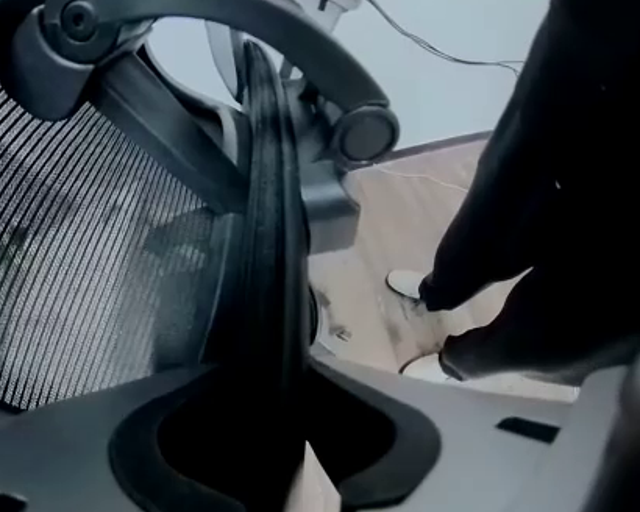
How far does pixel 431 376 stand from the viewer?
86.2 cm

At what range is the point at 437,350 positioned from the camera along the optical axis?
944 millimetres

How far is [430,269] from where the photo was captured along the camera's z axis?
3.640 feet

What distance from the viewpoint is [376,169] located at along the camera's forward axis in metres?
1.393
